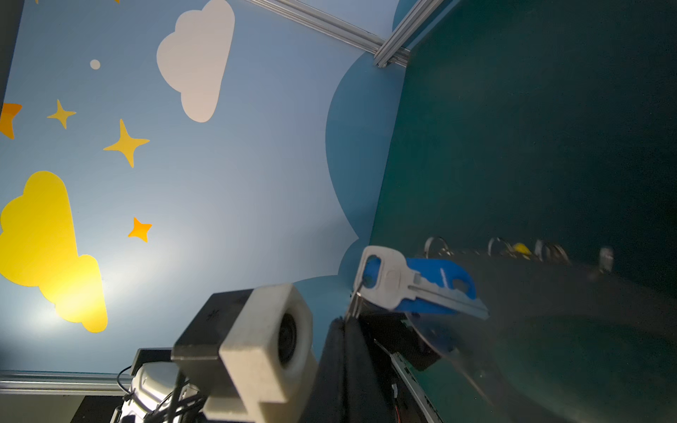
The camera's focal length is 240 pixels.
Operator: the depth at the point at (606, 247)?
Robot: That's 21.8 centimetres.
Operator: How far from the point at (283, 47) is the point at (220, 210)?
Robot: Close to 47.2 centimetres.
Operator: Does the gap between the lens and the point at (220, 210) exceed 44 centimetres? Yes or no?
Robot: yes
Operator: Which is the closer of the two, the point at (499, 67) or the point at (283, 47)?
Robot: The closer one is the point at (499, 67).
Operator: Let me know whether the point at (592, 196) is farther from the camera than 50 centimetres. Yes or no?
Robot: no
Operator: What's the depth to the point at (126, 210)?
Robot: About 61.3 centimetres from the camera.
